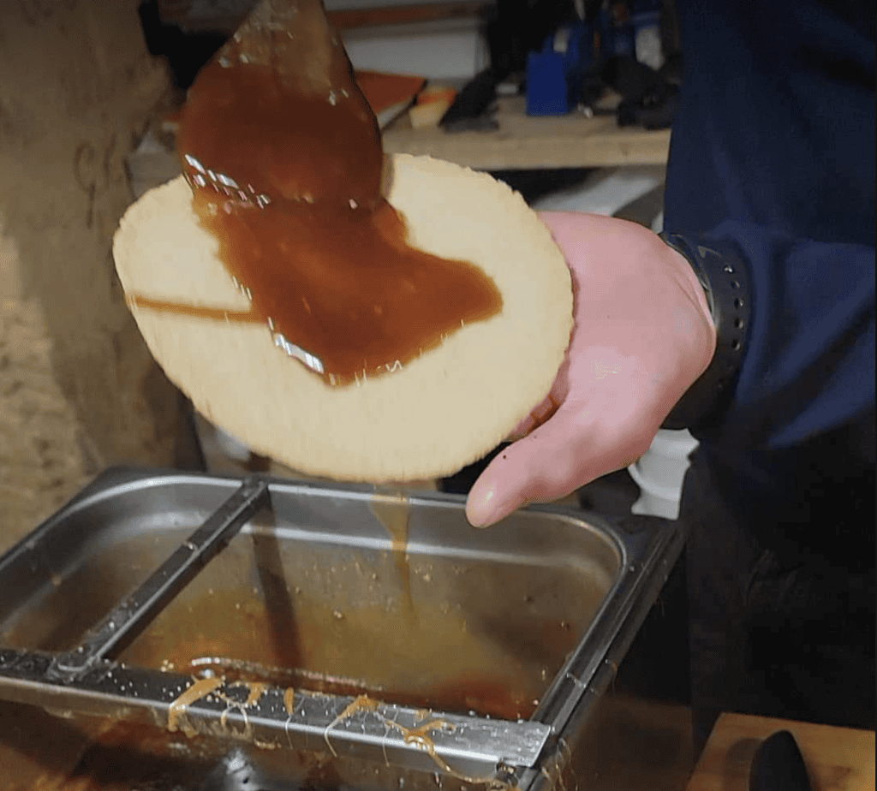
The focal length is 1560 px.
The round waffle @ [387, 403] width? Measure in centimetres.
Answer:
15.0 cm
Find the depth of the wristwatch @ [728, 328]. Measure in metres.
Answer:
0.582 m
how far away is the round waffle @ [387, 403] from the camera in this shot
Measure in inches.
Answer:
21.3 in
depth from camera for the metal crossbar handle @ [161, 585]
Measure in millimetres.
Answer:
649 mm
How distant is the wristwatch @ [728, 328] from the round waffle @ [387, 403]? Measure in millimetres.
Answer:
135 mm
